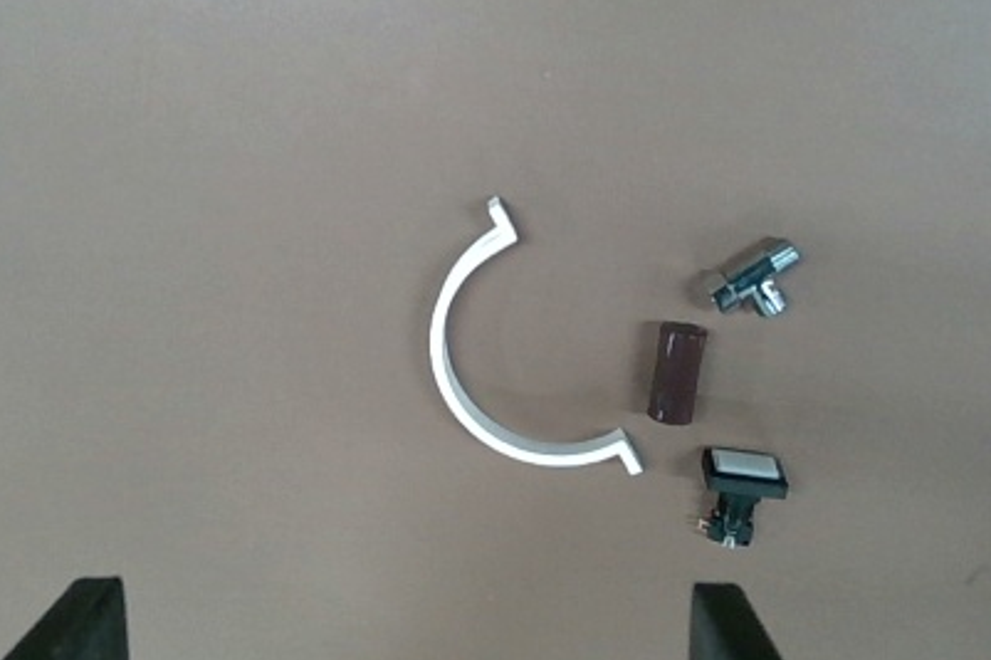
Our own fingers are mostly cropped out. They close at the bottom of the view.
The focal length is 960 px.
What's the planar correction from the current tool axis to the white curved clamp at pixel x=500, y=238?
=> Right by 3.0 cm; up by 4.7 cm
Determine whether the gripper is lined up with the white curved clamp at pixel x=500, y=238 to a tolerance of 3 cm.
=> No
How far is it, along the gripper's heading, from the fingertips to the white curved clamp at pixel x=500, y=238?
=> 43.7 cm
